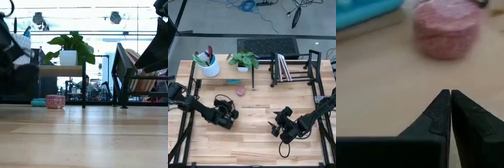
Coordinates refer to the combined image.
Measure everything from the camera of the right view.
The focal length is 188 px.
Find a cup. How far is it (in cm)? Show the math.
Pixel: (446, 26)
Edge pixels: (412, 26), (478, 31)
Apparent size = √((478 - 412)² + (31 - 26)²) = 66 px
Physical size ≈ 6.2 cm
Depth = focal length × physical size / apparent size = 188 × 6.2 / 66 = 17.7 cm
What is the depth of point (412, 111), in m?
0.14
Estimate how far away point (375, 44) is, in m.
0.19
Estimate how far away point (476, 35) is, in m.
0.18
